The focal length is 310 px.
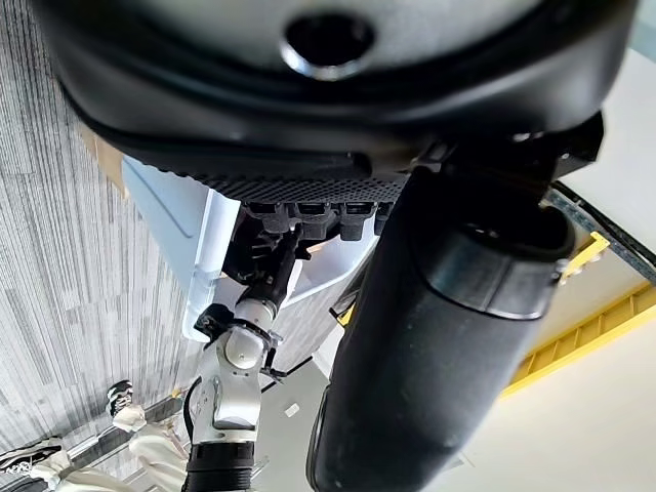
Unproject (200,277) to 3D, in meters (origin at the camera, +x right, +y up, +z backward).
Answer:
(-0.179, -0.021, -0.384)

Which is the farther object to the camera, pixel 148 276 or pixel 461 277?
pixel 148 276

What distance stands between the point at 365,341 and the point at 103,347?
4.191ft

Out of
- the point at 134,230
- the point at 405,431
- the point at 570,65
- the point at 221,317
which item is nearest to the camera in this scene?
the point at 570,65

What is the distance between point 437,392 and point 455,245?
38 millimetres

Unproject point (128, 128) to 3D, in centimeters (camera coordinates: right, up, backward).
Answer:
(-4.2, 2.6, -6.0)

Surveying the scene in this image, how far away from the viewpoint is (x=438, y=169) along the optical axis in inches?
2.67

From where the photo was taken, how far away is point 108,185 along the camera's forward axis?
702 mm

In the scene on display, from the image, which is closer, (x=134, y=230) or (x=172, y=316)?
(x=134, y=230)

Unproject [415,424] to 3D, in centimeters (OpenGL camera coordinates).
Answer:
(1.9, -4.3, -8.1)

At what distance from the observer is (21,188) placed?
1.940ft

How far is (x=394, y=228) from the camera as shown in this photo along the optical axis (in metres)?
0.070

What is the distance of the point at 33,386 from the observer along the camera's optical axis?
94.4cm

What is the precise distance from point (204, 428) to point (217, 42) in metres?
0.366

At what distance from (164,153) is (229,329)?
1.064 ft

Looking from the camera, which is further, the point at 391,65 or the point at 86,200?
the point at 86,200

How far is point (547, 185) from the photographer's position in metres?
0.061

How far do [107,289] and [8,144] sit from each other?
48.7 centimetres

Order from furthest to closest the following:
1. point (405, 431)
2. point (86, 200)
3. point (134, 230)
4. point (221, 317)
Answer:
point (134, 230) → point (86, 200) → point (221, 317) → point (405, 431)

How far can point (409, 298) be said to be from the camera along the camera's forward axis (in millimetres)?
69

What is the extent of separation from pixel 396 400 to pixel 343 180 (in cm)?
5.8

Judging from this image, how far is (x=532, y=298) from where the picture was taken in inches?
2.52

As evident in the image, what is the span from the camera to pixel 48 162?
593 millimetres
